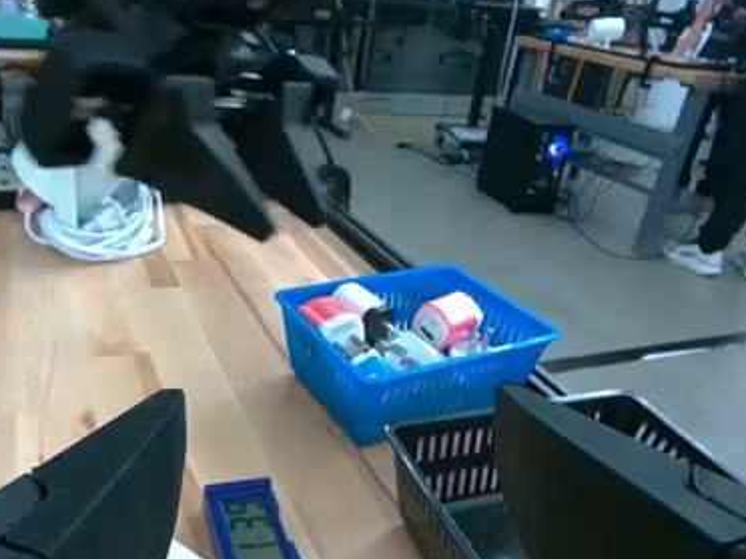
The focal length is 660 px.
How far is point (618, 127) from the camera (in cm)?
312.8
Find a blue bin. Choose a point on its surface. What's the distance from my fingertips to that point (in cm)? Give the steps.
Where the fingertips would meet: pixel (356, 427), depth ≈ 10.9 cm
Blue bin: pixel (448, 387), depth ≈ 38.2 cm
Forward = object depth − fingertip depth = 38.2 − 10.9 = 27.3 cm
Right of the fingertips ≈ 8.0 cm
Down from the fingertips ≈ 2.3 cm
Straight-line distance = √(forward² + right² + down²) = √(27.3² + 8.0² + 2.3²) = 28.5 cm
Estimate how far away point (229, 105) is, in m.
0.336
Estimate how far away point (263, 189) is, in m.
0.351
